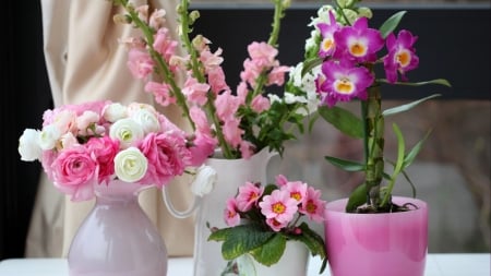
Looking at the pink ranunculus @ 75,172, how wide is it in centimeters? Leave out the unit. 6
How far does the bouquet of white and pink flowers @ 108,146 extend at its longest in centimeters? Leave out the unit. 24
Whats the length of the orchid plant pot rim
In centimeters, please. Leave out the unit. 13
